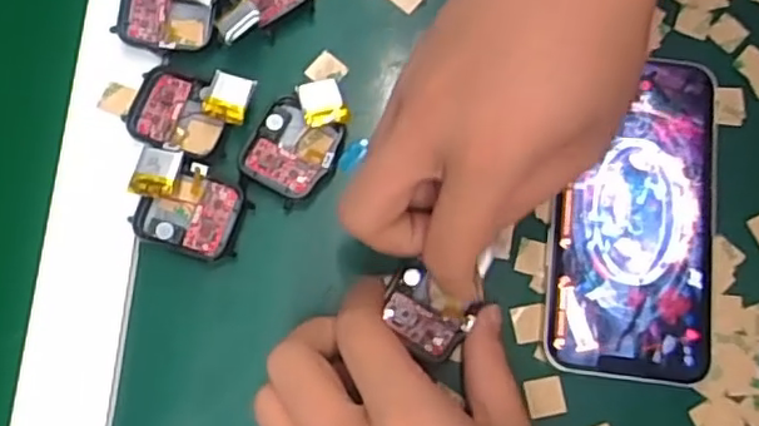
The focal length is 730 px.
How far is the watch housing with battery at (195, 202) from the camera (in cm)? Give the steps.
Edges: (128, 184), (240, 224)
Actual size across the view ≈ 5.1 cm
Apparent size = √((240 - 128)² + (224 - 184)²) = 119 px
Distance from the camera = focal length × actual size / apparent size = 730 × 5.1 / 119 = 31.3 cm
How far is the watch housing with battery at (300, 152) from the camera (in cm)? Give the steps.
Edges: (336, 80), (252, 181)
Actual size across the view ≈ 5.8 cm
Apparent size = √((336 - 252)² + (181 - 80)²) = 131 px
Distance from the camera = focal length × actual size / apparent size = 730 × 5.8 / 131 = 32.3 cm
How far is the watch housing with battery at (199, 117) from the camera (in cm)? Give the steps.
Edges: (136, 94), (243, 122)
Actual size across the view ≈ 4.9 cm
Apparent size = √((243 - 136)² + (122 - 94)²) = 111 px
Distance from the camera = focal length × actual size / apparent size = 730 × 4.9 / 111 = 32.2 cm
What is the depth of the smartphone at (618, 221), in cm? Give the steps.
Edges: (653, 59), (643, 382)
Actual size across the view ≈ 14.2 cm
Apparent size = √((653 - 643)² + (382 - 59)²) = 323 px
Distance from the camera = focal length × actual size / apparent size = 730 × 14.2 / 323 = 32.1 cm
